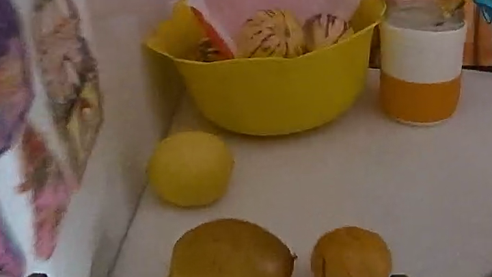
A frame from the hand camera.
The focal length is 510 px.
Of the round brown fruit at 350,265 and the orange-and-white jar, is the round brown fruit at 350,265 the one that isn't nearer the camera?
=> no
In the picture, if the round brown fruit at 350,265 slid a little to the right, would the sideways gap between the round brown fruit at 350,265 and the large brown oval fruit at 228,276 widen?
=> yes
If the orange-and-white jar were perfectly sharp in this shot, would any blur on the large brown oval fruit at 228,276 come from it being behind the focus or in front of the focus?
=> in front of the focus
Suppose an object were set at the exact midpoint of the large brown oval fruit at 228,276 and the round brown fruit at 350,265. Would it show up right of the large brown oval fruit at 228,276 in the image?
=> yes
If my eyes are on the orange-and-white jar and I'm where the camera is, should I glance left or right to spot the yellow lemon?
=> left
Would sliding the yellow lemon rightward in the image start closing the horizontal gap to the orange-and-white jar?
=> yes
